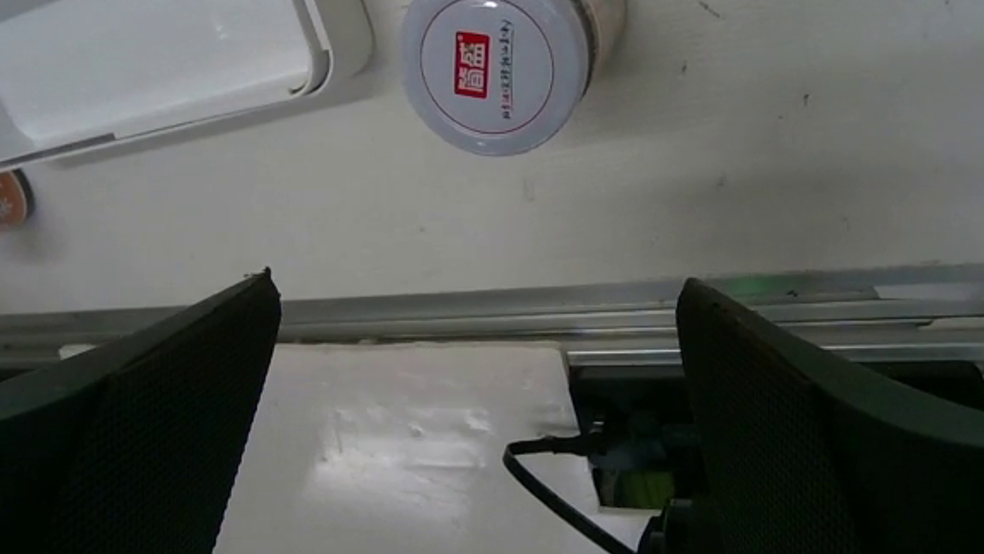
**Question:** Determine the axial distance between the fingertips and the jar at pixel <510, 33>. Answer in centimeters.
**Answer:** The forward offset of the jar at pixel <510, 33> from the gripper's fingertips along the approach axis is 8.9 centimeters.

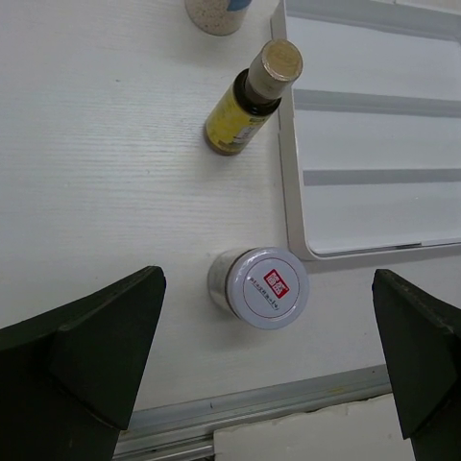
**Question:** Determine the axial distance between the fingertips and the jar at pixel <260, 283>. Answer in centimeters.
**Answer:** The forward offset of the jar at pixel <260, 283> from the gripper's fingertips along the approach axis is 6.3 centimeters.

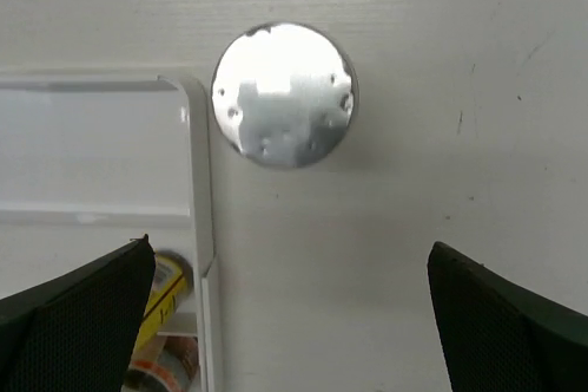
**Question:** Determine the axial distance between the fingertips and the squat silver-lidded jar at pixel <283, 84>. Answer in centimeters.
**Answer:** The forward offset of the squat silver-lidded jar at pixel <283, 84> from the gripper's fingertips along the approach axis is 6.4 centimeters.

